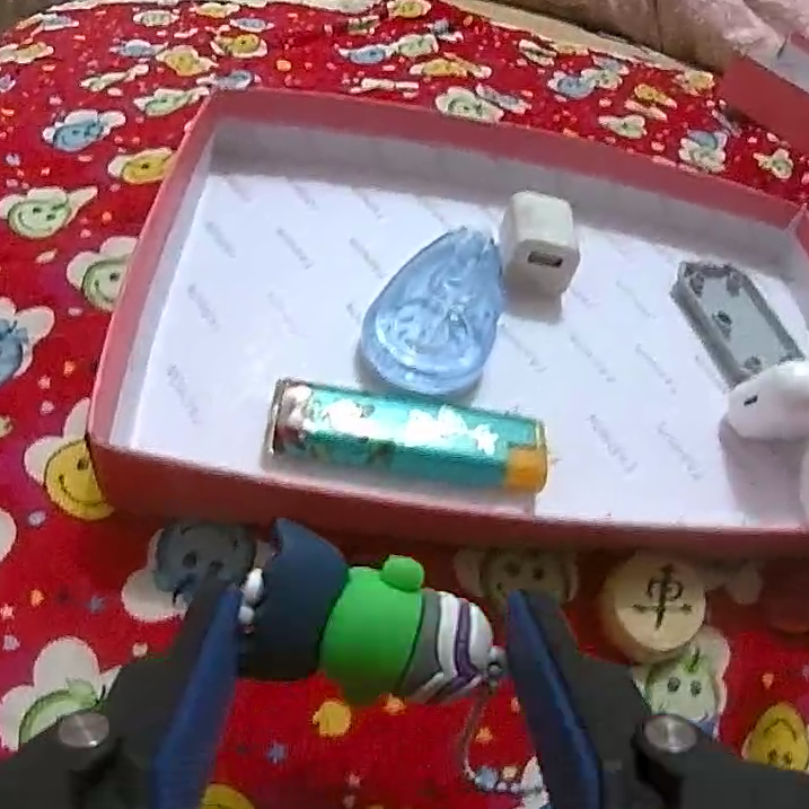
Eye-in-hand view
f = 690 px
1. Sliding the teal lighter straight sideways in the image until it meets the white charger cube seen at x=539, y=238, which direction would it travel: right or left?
right
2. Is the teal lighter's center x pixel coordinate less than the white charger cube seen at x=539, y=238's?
yes
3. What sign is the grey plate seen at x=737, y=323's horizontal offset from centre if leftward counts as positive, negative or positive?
negative
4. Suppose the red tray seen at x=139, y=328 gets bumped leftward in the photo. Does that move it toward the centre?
no
